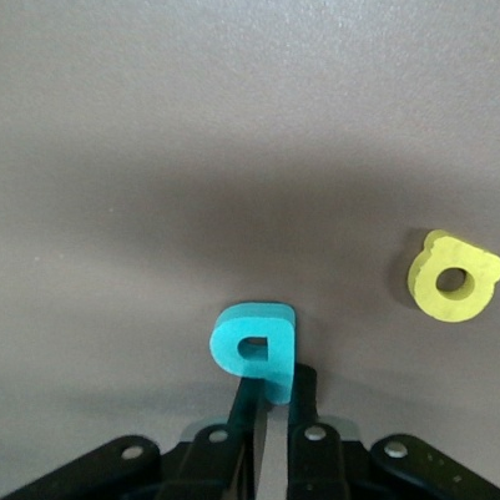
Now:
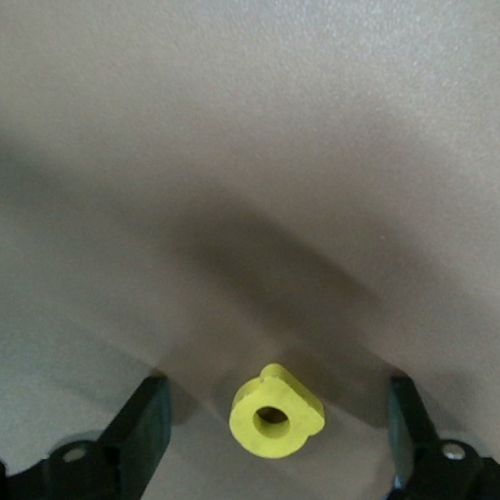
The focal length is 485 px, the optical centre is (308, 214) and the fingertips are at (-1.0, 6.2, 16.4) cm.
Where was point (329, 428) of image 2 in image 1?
out of view
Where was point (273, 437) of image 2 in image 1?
[461, 298]
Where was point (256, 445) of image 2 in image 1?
[448, 312]
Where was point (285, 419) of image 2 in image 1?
[465, 278]
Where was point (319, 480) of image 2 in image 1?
out of view
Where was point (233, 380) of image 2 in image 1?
[402, 261]
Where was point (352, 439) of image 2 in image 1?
out of view
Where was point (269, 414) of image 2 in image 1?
[447, 281]
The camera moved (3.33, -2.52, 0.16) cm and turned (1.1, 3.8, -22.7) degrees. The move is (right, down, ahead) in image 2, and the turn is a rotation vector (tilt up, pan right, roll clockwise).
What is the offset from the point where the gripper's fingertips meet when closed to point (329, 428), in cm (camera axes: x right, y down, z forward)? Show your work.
Match in image 1: out of view, so can't triangulate
Depth ≈ 15.1 cm
Right of the camera = (x − centre x) × depth / focal length = (329 − 308) × 15.1 / 485 = 0.7 cm
Down from the camera = (y − centre y) × depth / focal length = (428 − 214) × 15.1 / 485 = 6.7 cm
Offset = (right, down, depth) − fingertips = (0.7, 6.7, 15.1) − (-1.0, 6.2, 16.4) = (1.7, 0.5, -1.3) cm
Is that point where the fingertips would close? yes
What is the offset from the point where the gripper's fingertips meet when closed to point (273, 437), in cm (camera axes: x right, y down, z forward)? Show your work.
Match in image 1: (461, 298)
Lens distortion: small
With the camera's turn undone = (461, 298) rotated by (-1.1, -3.8, 22.7) degrees = (383, 352)
Shift in x = 383 − 273 = 110 px
Pixels from centre = 383 − 308 = 75 px
Depth = (focal length × move right − pixels from centre × move ahead) / shift = (485 × 3.33 − 75 × 0.16) / 110 = (1615.05 − 12) / 110 = 1603.05 / 110 = 14.6 cm
Right of the camera = (x − centre x) × depth / focal length = (273 − 308) × 14.6 / 485 = -1.1 cm
Down from the camera = (y − centre y) × depth / focal length = (437 − 214) × 14.6 / 485 = 6.7 cm
Offset = (right, down, depth) − fingertips = (-1.1, 6.7, 14.6) − (-1.0, 6.2, 16.4) = (-0.1, 0.5, -1.8) cm
Is that point where the fingertips would close? yes
